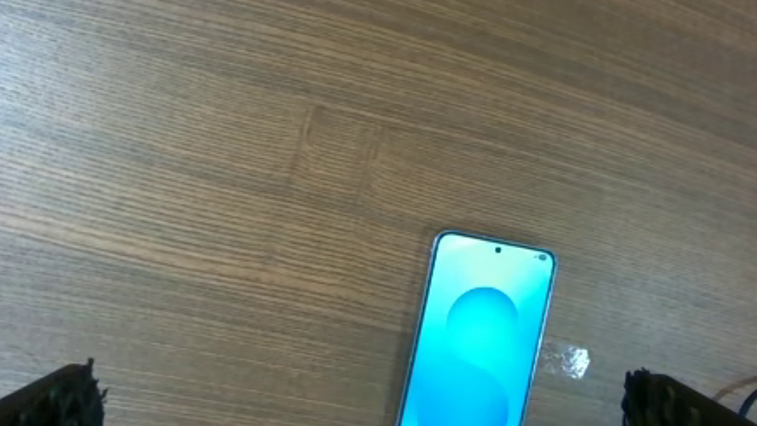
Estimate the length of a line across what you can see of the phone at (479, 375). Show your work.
Actual span ≈ 6.8 cm
Endpoints: (410, 360), (529, 386)
Apparent span = √((529 − 410)² + (386 − 360)²) = 122 px
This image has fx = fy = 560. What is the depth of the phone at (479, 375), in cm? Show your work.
Distance = focal length × actual span / apparent span = 560 × 6.8 / 122 = 31.2 cm
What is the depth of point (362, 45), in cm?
29.2
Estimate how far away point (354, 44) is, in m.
0.292
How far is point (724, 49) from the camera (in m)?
0.334
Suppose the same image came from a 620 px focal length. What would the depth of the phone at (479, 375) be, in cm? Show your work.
Distance = focal length × actual span / apparent span = 620 × 6.8 / 122 = 34.6 cm
